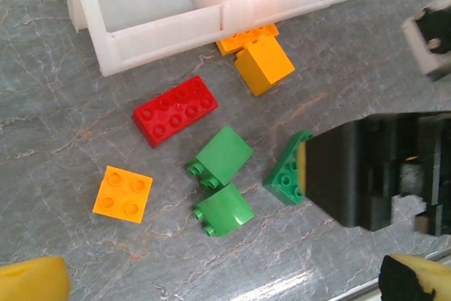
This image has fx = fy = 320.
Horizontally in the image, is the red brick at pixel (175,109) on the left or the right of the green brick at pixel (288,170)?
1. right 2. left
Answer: 2.
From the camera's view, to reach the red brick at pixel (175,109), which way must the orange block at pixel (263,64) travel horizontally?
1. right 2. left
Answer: 2.
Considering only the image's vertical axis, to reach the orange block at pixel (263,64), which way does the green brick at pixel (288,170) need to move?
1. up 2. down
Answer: 1.
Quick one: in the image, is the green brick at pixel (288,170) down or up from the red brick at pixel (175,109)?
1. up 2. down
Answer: 2.
